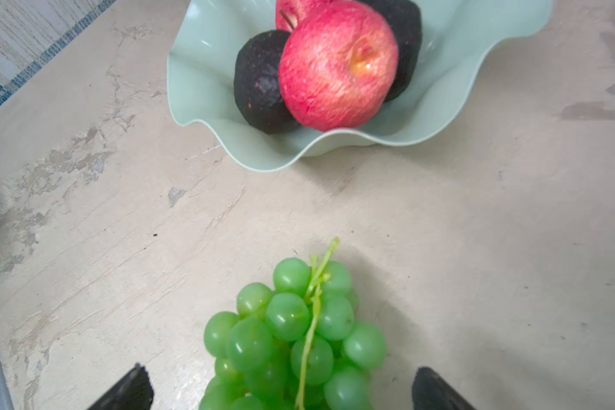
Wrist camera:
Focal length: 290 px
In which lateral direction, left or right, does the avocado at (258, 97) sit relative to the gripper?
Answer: Left.
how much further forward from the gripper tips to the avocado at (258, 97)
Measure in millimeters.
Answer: 130 mm.
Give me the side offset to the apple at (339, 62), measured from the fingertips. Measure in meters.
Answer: Right by 0.028 m.
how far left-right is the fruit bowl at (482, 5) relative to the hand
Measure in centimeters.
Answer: Right by 11.8 cm.
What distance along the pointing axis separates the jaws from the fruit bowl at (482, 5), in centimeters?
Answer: 13.8 cm.
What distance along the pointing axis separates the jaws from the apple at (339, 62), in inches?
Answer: 3.4 in.
